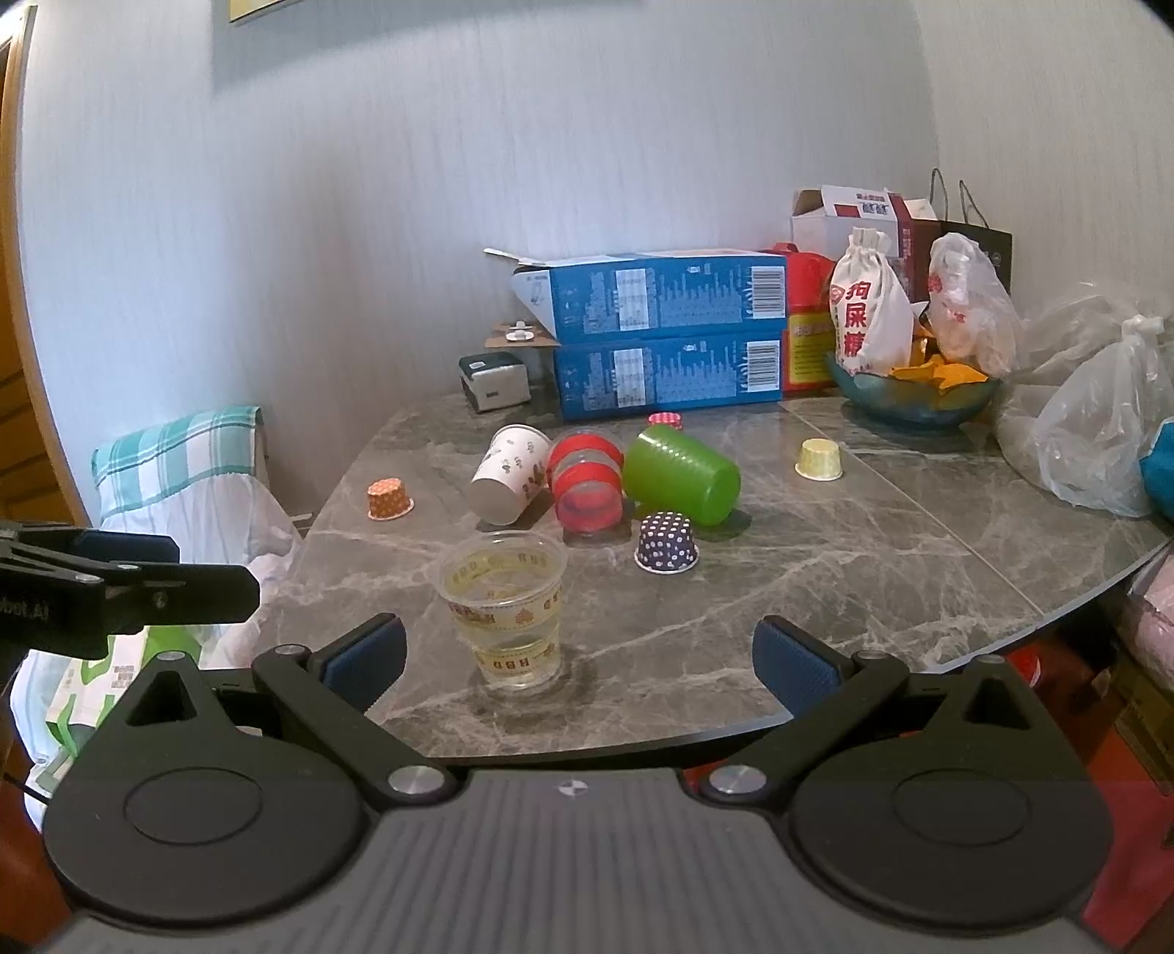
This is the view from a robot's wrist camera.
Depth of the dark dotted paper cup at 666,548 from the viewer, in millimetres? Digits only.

399

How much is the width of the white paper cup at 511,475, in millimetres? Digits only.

59

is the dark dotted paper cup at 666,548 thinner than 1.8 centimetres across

No.

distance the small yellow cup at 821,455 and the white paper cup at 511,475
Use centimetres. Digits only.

29.9

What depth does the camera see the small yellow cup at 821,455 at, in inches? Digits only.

19.7

